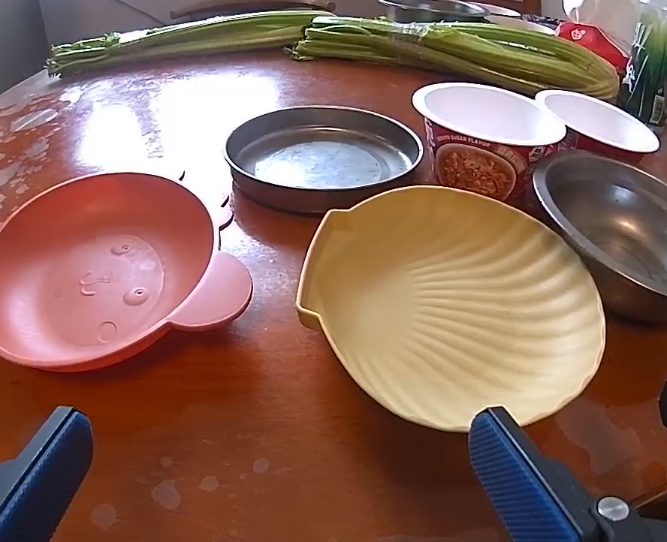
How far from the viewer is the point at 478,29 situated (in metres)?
0.486

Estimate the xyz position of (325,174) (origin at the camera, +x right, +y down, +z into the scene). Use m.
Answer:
(-0.005, -0.067, 0.316)

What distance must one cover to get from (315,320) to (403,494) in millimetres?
76

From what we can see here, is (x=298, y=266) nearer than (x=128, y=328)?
No

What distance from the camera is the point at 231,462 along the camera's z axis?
0.161 m

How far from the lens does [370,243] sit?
24.1cm

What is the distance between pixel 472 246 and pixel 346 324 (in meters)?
0.092

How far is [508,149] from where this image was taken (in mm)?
261

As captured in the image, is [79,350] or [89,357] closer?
[89,357]

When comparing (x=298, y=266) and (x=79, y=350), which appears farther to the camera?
(x=298, y=266)

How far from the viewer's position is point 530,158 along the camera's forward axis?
0.267m

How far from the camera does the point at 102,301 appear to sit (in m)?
0.215

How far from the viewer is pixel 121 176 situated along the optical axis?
0.854ft

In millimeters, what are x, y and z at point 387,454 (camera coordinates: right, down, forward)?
(22, 70, 167)

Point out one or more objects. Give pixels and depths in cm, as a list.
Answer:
- round wooden table (215, 468): 15.9 cm
- steel bowl (635, 235): 27.2 cm
- pink bear-face plate (95, 272): 22.9 cm
- flat steel pan (324, 156): 33.7 cm
- yellow shell-shaped plate (455, 302): 22.0 cm

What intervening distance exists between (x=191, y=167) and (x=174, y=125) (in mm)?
89

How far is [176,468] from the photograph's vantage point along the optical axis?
15.7 cm

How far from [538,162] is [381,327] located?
0.148m
